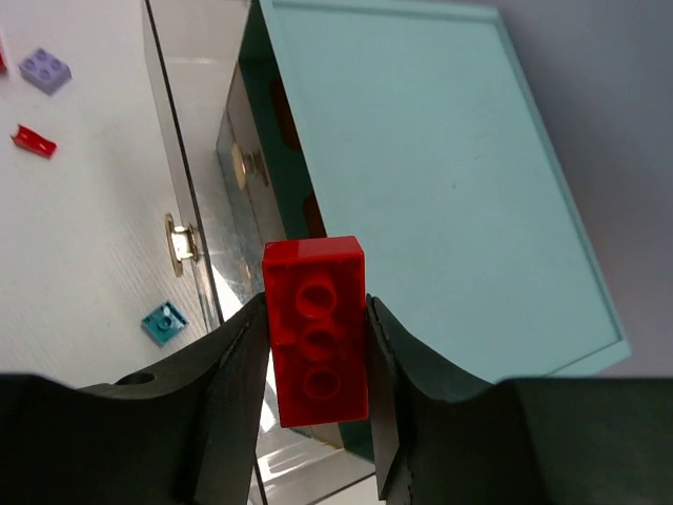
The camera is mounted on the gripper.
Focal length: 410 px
<question>If the red lego brick located at x=313, y=276 were pushed toward the left edge of the photo, would it get horizontally farther from the lavender lego located at x=43, y=68?</question>
<answer>no</answer>
<question>Seen from the camera, does reaching the red lego brick located at x=313, y=276 from its left put the hand between the lavender lego located at x=43, y=68 and the red lego brick located at x=313, y=276?</question>
<answer>yes</answer>
